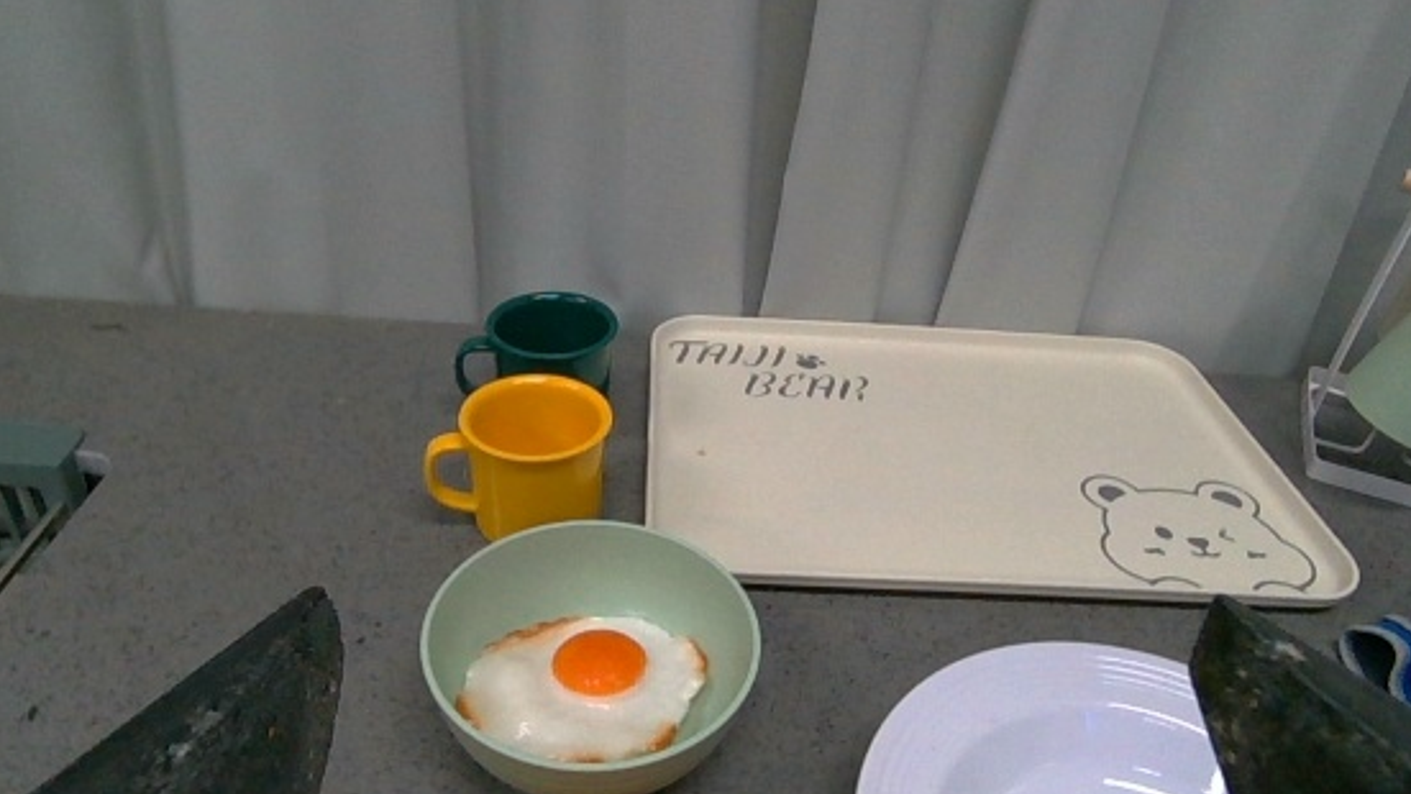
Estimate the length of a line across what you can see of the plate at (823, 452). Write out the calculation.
Real span ≈ 38.5 cm
Opposite edges: (650, 446), (1284, 474)
Span in pixels = √((1284 − 650)² + (474 − 446)²) = 635 px
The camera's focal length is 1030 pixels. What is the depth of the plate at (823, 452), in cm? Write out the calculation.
Depth = focal length × real span ÷ span in pixels = 1030 × 38.5 ÷ 635 = 62.4 cm
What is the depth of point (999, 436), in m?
0.644
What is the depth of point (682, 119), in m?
0.644
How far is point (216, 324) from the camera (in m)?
0.725
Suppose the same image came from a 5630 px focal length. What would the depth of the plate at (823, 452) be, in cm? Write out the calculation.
Depth = focal length × real span ÷ span in pixels = 5630 × 38.5 ÷ 635 = 341.3 cm
